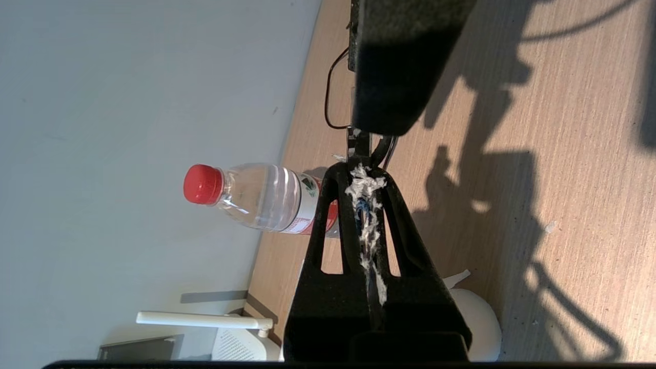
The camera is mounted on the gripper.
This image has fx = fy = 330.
Query: Estimate depth: the white router near x=236, y=344. I need it in millimetres. Just the number.
Result: 475
Query: How wide does the red cap near x=203, y=184 measure in millimetres? Just the number.
Result: 32
Query: The red cap near x=203, y=184 is how far from the camera in millimetres? Just the number.
Result: 267
